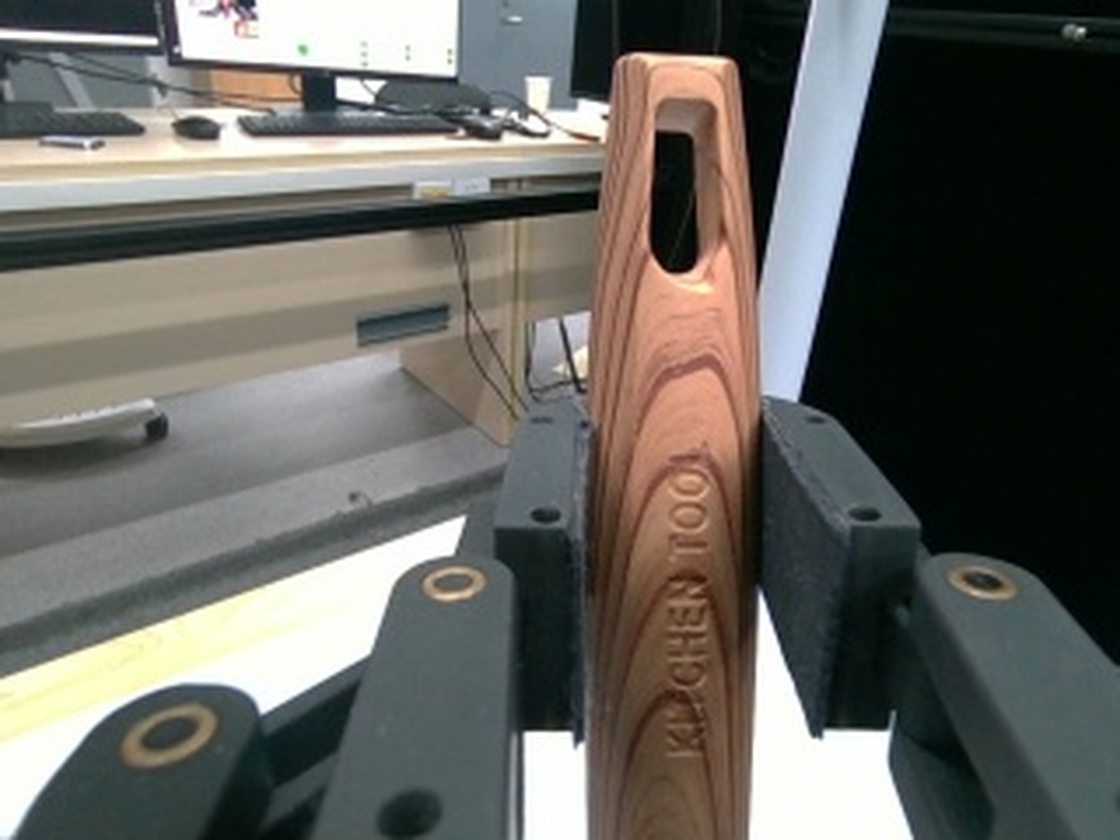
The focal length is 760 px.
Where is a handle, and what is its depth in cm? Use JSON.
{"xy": [677, 393], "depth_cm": 9.6}
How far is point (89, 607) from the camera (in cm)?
136.3
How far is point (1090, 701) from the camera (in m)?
0.06
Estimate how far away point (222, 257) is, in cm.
136.0
